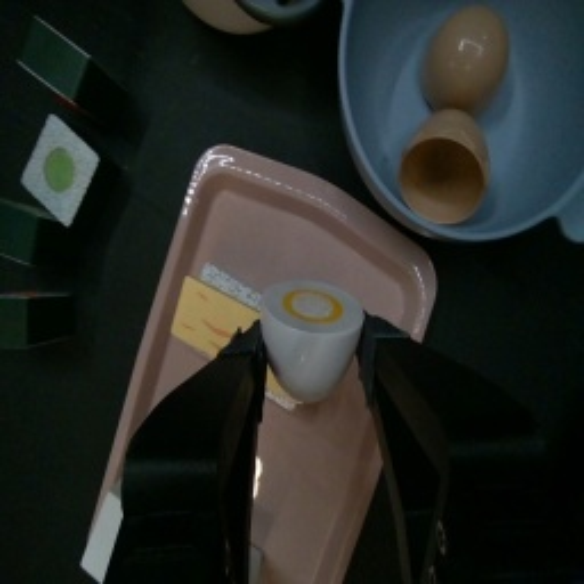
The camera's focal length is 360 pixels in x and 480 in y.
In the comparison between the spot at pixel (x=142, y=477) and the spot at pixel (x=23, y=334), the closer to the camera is the spot at pixel (x=142, y=477).
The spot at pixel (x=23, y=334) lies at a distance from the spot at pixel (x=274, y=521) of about 16.3 cm.
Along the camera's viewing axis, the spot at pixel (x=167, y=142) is 22.1 cm out.
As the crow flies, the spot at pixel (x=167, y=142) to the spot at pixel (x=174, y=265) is 5.9 cm.
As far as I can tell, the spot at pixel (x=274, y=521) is 21.4 cm from the camera.
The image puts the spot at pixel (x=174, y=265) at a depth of 21.0 cm.
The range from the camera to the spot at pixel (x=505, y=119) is 19.6 cm.
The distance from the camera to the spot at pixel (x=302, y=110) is 21.2 cm.
